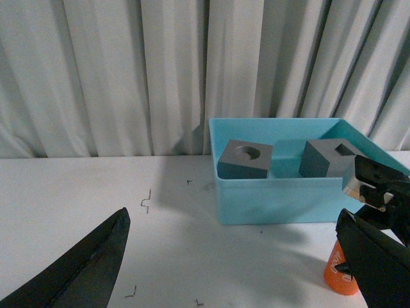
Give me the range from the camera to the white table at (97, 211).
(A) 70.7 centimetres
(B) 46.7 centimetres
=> B
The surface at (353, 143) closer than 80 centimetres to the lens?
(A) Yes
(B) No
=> A
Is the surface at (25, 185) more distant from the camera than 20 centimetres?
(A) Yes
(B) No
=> A
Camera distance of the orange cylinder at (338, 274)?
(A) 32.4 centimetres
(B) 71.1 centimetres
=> A
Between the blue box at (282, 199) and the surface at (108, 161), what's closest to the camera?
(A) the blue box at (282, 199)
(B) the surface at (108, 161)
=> A
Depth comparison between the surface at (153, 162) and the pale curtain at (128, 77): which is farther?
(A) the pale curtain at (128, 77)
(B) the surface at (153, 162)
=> B
